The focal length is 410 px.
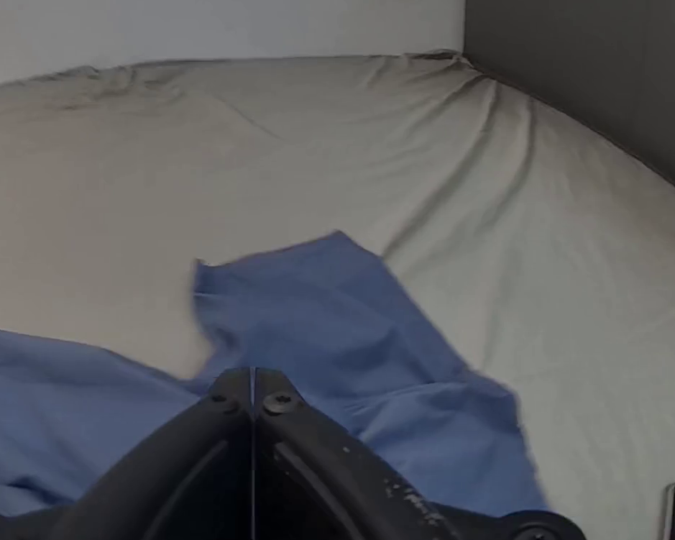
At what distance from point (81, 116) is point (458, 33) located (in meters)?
1.177

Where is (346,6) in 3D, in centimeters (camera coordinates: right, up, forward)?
(5.5, 78.7, 106.3)

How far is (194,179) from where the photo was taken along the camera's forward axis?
19.73 inches

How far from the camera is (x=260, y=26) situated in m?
1.049

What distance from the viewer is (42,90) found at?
0.838 m

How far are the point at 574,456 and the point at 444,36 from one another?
130.0 cm

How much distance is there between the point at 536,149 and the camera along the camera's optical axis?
0.638 metres

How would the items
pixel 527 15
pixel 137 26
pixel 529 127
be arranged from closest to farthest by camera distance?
pixel 529 127, pixel 527 15, pixel 137 26

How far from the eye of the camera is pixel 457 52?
122.0 cm

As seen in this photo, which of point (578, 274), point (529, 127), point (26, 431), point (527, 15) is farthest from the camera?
point (527, 15)

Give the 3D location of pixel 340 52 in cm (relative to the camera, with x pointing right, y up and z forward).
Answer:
(2.8, 66.9, 115.3)

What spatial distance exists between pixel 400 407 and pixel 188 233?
0.913 feet

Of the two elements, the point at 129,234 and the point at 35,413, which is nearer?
the point at 35,413

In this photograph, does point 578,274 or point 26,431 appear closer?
point 26,431

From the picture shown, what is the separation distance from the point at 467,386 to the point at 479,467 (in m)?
0.061

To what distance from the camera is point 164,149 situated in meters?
0.567

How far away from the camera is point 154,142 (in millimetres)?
590

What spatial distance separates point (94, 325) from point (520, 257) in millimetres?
415

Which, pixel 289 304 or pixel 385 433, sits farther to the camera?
pixel 289 304

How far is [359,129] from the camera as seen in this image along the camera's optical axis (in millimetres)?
663

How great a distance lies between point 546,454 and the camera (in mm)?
252

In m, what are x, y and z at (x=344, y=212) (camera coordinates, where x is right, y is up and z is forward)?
(0.009, 0.065, 0.461)

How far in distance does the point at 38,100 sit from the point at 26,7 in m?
0.409
